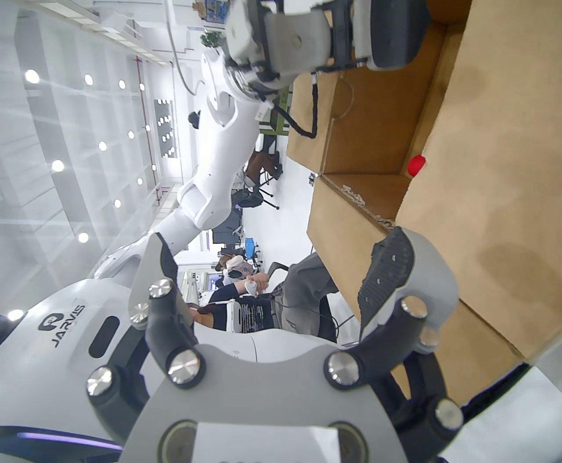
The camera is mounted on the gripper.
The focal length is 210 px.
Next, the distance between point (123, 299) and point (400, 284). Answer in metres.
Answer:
0.46 m.
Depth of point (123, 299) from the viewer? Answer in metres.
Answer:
0.37 m.
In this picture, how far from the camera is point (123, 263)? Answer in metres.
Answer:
0.48 m.
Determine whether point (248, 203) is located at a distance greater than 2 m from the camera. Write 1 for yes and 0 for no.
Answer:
1
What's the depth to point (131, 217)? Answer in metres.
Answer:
5.32 m.
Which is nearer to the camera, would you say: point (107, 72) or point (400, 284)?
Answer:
Point (400, 284).
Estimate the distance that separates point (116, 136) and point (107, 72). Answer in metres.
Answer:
1.46 m.
